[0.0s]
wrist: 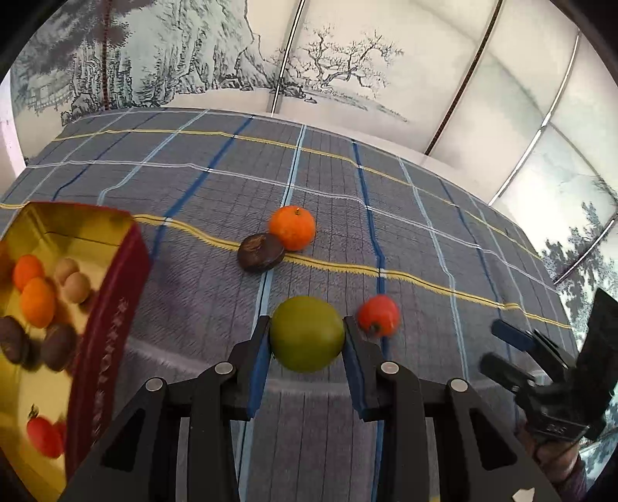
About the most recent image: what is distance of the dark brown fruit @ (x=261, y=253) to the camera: 17.7cm
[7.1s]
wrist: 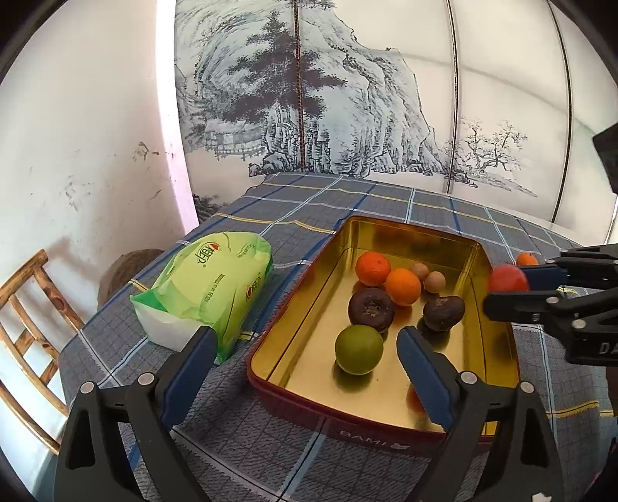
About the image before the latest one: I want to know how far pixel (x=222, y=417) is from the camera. 5.6cm
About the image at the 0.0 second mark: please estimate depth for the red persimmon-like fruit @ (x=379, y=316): 16.8cm
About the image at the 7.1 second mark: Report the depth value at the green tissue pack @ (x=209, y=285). 17.5cm
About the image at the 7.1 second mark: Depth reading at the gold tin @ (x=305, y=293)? 20.3cm
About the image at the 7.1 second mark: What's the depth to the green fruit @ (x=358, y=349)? 15.3cm
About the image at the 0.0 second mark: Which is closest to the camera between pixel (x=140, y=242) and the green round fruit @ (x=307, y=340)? The green round fruit @ (x=307, y=340)
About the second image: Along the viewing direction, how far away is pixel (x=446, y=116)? 54.2cm
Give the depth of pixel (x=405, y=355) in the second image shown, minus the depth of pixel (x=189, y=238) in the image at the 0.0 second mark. -9.3cm
